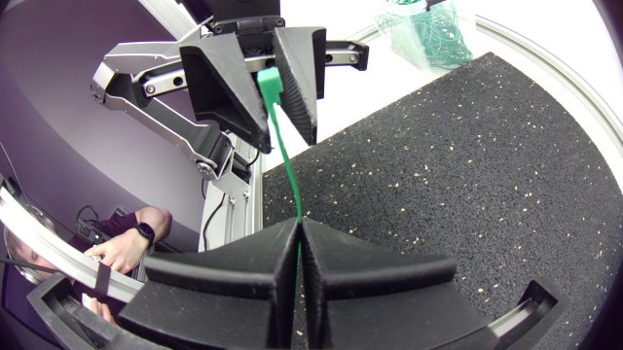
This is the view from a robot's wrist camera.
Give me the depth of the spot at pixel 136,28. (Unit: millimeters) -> 1548 mm
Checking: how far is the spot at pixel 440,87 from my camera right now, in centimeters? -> 33.7 cm
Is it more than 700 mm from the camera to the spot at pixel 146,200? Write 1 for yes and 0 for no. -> 1
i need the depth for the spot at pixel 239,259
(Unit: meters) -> 0.049 m
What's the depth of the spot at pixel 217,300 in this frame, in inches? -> 1.4 in
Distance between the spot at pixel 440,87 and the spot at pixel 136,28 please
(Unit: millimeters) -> 2736 mm
